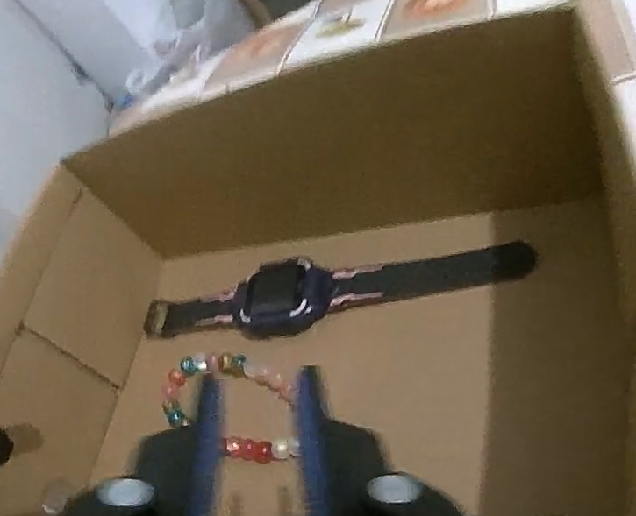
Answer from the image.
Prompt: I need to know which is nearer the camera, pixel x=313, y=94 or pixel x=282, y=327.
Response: Pixel x=313, y=94.

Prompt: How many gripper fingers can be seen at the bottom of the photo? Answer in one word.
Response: Two

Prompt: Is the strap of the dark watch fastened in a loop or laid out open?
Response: Laid out open

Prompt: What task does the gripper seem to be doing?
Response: It seems to be reaching into a cardboard box to pick up a beaded bracelet.

